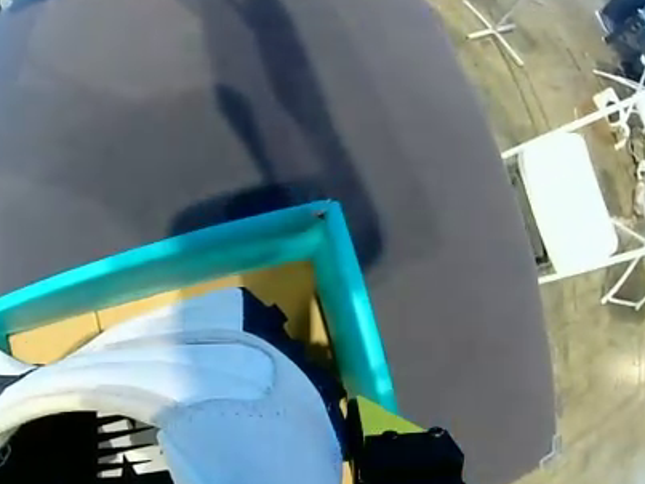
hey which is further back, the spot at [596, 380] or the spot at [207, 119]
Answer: the spot at [596, 380]
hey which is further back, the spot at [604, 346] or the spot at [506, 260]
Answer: the spot at [604, 346]
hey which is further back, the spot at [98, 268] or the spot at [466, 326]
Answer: the spot at [466, 326]
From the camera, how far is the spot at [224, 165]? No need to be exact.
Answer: about 31 centimeters
